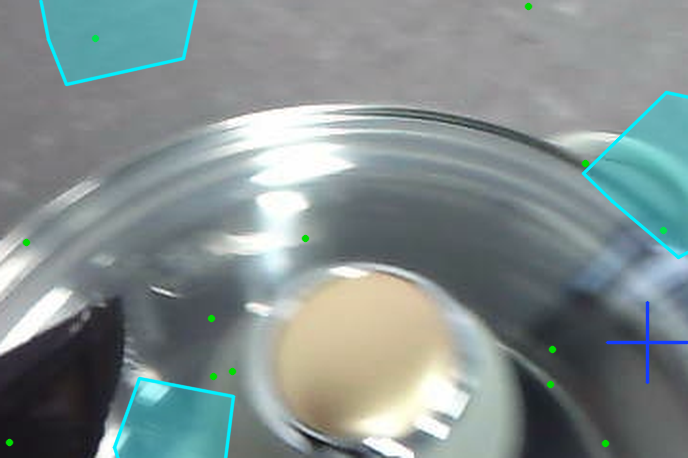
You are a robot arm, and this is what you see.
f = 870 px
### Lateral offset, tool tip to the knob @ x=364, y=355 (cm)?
left by 1.1 cm

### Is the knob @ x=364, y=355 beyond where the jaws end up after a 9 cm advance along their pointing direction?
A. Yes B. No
B. No

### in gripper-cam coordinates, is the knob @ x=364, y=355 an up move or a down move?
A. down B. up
A. down

